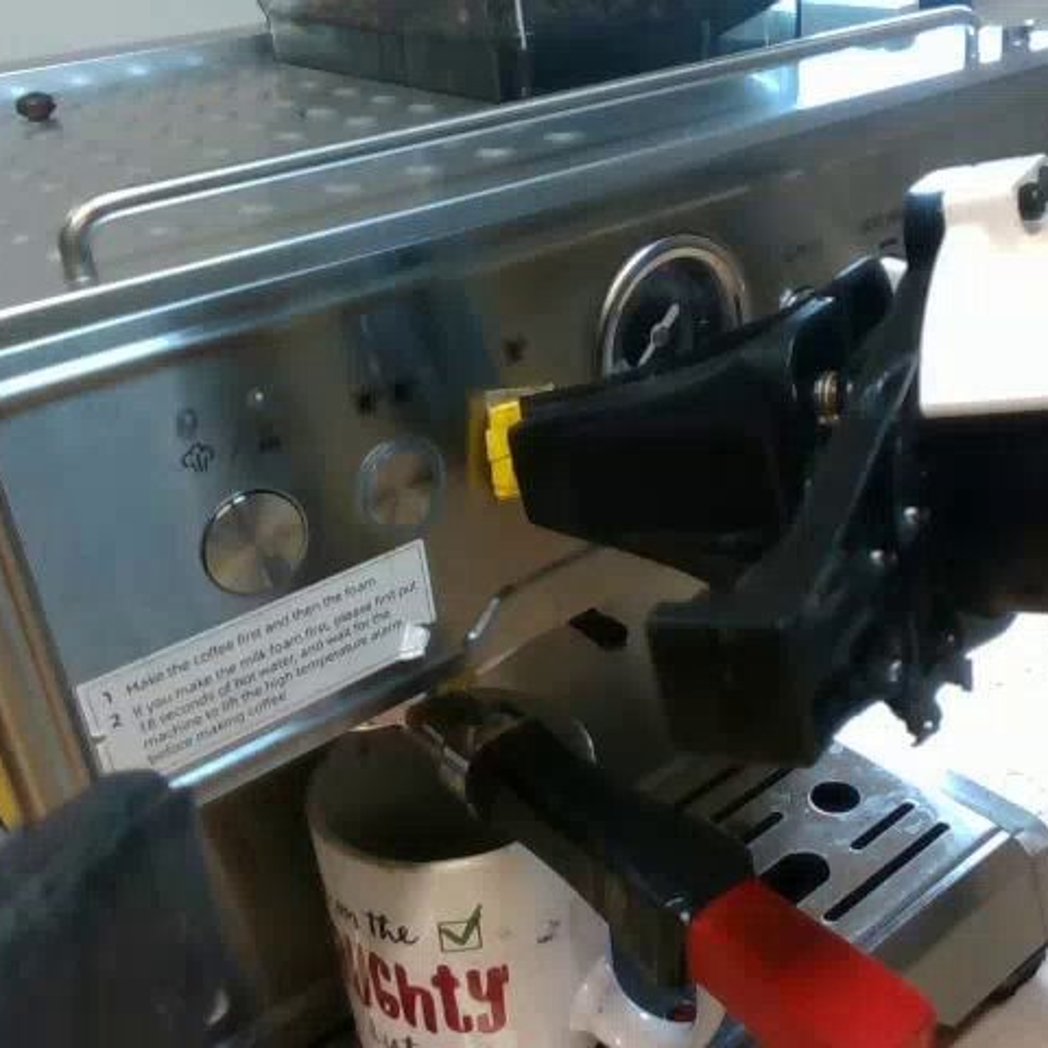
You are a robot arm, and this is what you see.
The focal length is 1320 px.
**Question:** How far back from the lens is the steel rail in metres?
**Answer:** The camera sees the steel rail at a depth of 0.269 m.

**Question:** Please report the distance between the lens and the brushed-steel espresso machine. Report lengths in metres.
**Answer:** In camera coordinates, the brushed-steel espresso machine has a depth of 0.223 m.

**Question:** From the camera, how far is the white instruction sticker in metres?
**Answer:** The camera sees the white instruction sticker at a depth of 0.243 m.

